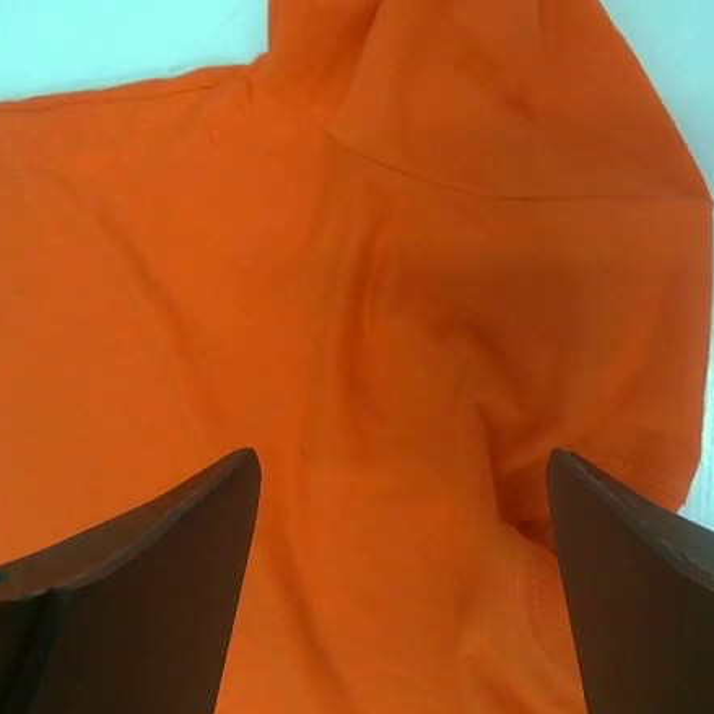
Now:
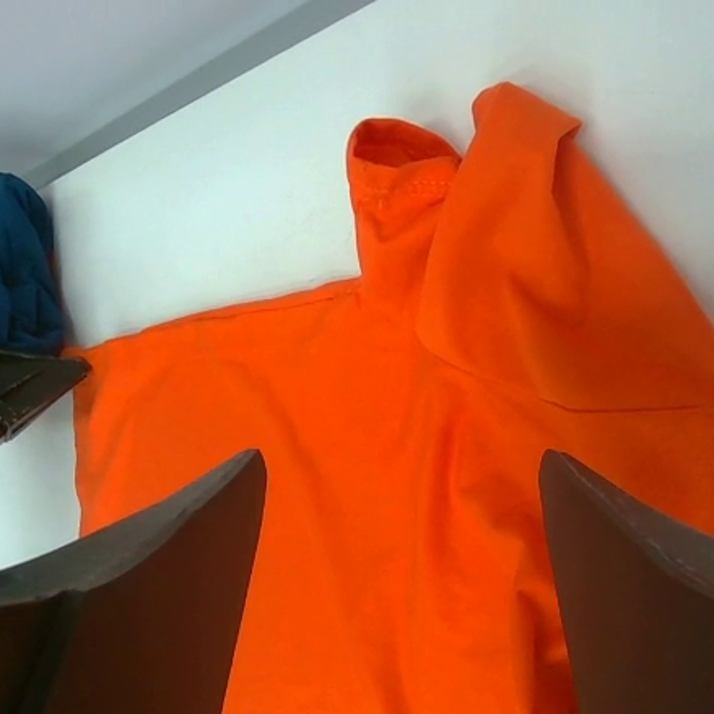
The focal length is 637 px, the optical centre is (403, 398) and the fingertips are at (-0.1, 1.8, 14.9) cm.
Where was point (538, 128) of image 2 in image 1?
out of view
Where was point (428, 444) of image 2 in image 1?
[344, 260]
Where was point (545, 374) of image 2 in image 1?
[497, 173]
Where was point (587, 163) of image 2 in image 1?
out of view
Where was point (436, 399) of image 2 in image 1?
[356, 207]
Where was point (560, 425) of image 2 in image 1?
[510, 227]
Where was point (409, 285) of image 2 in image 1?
[328, 70]
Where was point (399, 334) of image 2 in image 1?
[307, 131]
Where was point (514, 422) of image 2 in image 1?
[457, 226]
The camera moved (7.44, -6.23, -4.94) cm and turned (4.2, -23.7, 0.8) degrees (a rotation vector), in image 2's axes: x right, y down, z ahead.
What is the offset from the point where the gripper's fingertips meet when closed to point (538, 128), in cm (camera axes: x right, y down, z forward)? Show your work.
Match in image 1: out of view, so can't triangulate
Estimated depth ≈ 24.9 cm
Right of the camera = (x - centre x) * depth / focal length = (538 - 403) * 24.9 / 637 = 5.3 cm
Down from the camera = (y - centre y) * depth / focal length = (128 - 398) * 24.9 / 637 = -10.6 cm
Offset = (right, down, depth) - fingertips = (5.3, -10.6, 24.9) - (-0.1, 1.8, 14.9) = (5.4, -12.4, 10.0) cm
Between the fingers? no
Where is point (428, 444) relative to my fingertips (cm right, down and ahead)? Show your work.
Match in image 1: (344, 260)
Lens distortion: small
Corrected for the turn = (344, 260) rotated by (-4.2, 23.7, -0.8) degrees = (612, 302)
Shift in x = 612 - 428 = 184 px
Pixels from centre = 612 - 403 = 209 px
Depth = (focal length * move right - pixels from centre * move ahead) / shift = (637 * 7.44 - 209 * (-4.94)) / 184 = (4739.28 - (-1032.46)) / 184 = 5771.74 / 184 = 31.4 cm
Right of the camera = (x - centre x) * depth / focal length = (428 - 403) * 31.4 / 637 = 1.2 cm
Down from the camera = (y - centre y) * depth / focal length = (444 - 398) * 31.4 / 637 = 2.3 cm
Offset = (right, down, depth) - fingertips = (1.2, 2.3, 31.4) - (-0.1, 1.8, 14.9) = (1.3, 0.5, 16.5) cm
Between the fingers? no
